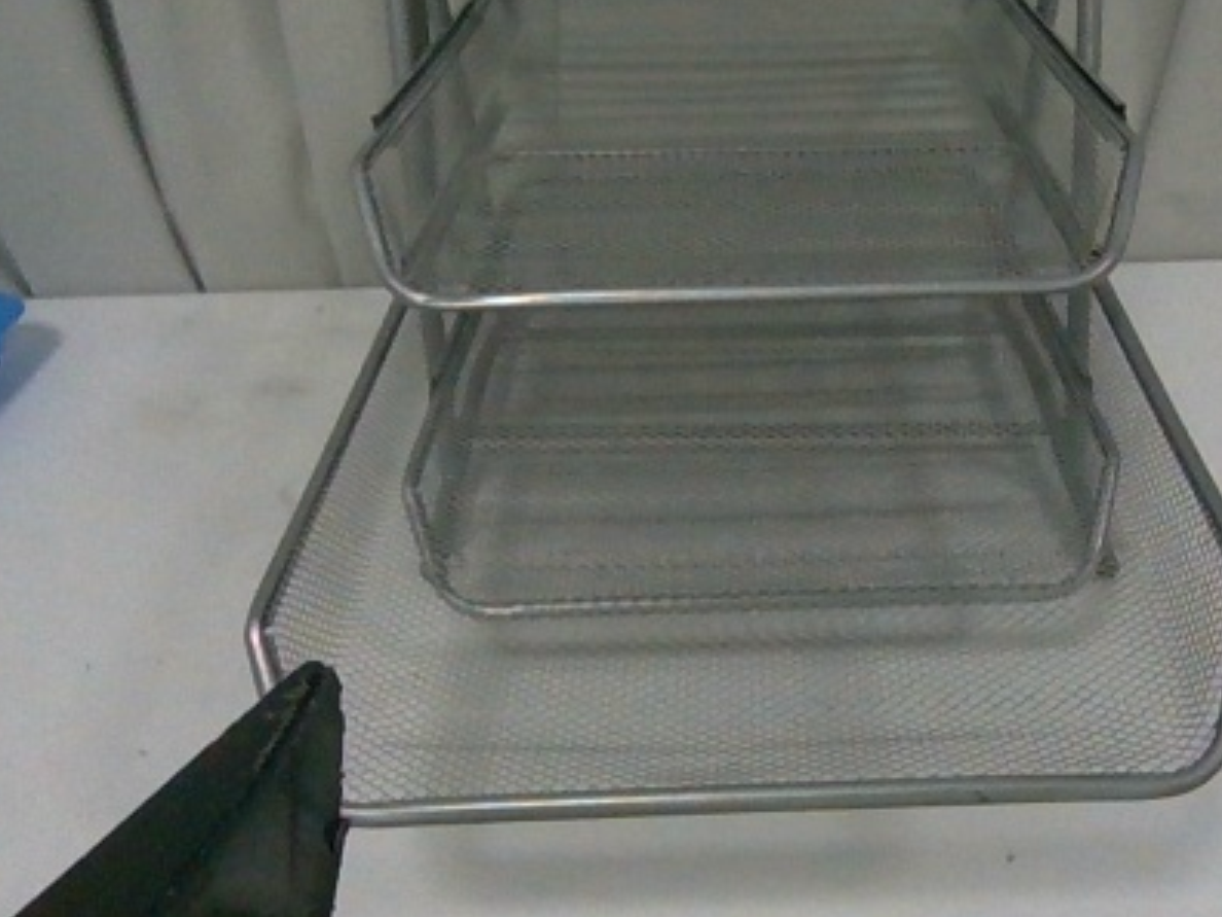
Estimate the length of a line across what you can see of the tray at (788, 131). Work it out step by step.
Real size ≈ 26.1 cm
Edges: (367, 144), (1123, 123)
Apparent size = √((1123 - 367)² + (144 - 123)²) = 756 px
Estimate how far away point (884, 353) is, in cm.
67.7
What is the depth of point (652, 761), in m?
0.33
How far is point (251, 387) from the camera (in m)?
0.67
